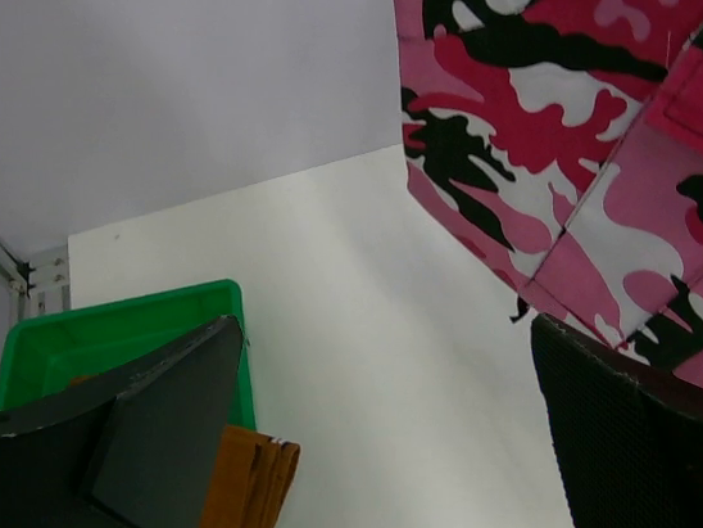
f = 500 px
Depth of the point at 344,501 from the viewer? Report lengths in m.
0.482m
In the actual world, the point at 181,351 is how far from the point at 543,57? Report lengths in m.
0.229m
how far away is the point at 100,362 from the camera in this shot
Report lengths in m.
0.615m
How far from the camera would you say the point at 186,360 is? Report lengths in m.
0.113m
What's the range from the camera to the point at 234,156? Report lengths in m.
0.711m
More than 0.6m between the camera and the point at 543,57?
No
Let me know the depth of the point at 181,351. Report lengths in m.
0.115m
